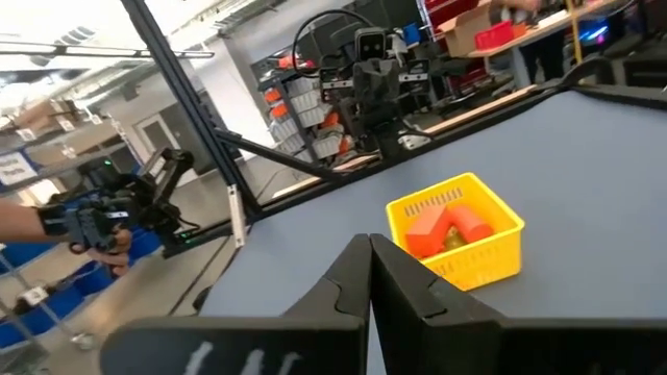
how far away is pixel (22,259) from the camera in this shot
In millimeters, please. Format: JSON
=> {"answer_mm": 2407}
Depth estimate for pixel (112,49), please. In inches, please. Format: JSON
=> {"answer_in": 145.7}
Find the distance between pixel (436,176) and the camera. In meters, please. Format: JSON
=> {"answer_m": 0.599}
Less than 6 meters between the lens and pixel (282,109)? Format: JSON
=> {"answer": true}
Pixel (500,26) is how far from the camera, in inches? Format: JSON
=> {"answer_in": 85.6}
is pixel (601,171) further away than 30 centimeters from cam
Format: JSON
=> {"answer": true}
